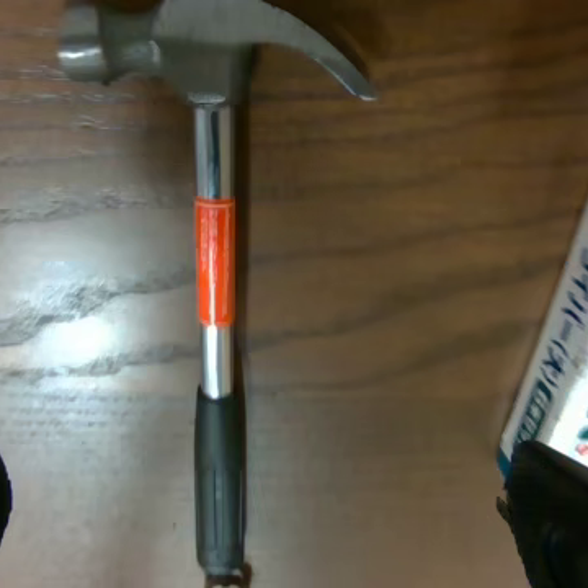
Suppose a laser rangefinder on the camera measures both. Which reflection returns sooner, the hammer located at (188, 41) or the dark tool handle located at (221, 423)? The hammer
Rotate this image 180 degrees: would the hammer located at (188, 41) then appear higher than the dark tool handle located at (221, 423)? No
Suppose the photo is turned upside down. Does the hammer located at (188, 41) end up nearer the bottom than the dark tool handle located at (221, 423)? Yes
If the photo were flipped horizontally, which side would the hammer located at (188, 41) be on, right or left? Right
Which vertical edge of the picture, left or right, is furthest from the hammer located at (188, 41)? Right
